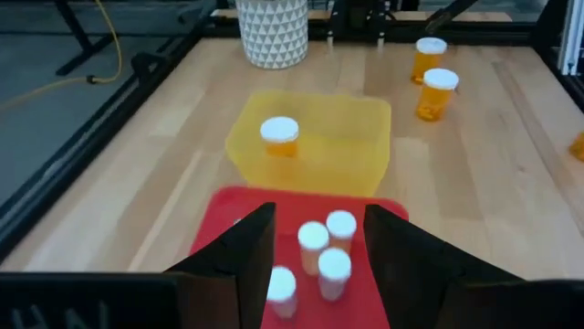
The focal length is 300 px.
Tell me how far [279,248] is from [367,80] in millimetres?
359

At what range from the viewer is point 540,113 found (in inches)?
17.80

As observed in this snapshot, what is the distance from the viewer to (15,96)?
6.809 feet

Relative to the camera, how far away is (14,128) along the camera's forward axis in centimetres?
181.7

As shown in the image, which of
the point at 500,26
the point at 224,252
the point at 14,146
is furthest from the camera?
the point at 14,146

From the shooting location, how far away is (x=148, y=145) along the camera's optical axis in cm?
44.6

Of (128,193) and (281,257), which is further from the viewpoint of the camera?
(128,193)

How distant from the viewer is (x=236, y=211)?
0.31 meters

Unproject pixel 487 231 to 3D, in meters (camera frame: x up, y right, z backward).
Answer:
(-0.070, 0.211, -0.321)

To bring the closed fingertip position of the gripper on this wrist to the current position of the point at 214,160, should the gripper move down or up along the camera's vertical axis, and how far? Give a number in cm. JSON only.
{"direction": "up", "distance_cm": 2.9}

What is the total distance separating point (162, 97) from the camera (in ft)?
1.76

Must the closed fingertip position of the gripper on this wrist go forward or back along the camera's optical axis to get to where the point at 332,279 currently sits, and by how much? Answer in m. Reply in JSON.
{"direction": "forward", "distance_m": 0.126}

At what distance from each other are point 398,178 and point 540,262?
164mm

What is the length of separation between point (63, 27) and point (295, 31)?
3492mm

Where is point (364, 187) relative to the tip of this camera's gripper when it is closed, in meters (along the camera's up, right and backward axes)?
(-0.004, 0.068, -0.221)

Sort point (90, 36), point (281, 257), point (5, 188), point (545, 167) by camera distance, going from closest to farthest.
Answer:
point (281, 257) → point (545, 167) → point (5, 188) → point (90, 36)

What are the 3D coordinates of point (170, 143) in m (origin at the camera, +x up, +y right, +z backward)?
(0.036, -0.189, -0.447)

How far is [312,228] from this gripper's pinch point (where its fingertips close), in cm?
15.8

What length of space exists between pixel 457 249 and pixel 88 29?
3681 mm

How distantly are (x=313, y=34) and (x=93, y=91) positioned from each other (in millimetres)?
2056

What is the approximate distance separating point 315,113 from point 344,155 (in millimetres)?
71

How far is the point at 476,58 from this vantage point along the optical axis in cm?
57.8

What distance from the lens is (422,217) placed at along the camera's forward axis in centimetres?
33.8

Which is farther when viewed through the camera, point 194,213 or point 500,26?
point 500,26

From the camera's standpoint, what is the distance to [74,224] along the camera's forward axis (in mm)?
353

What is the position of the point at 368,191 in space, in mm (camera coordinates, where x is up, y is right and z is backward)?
(-27, 84, -336)
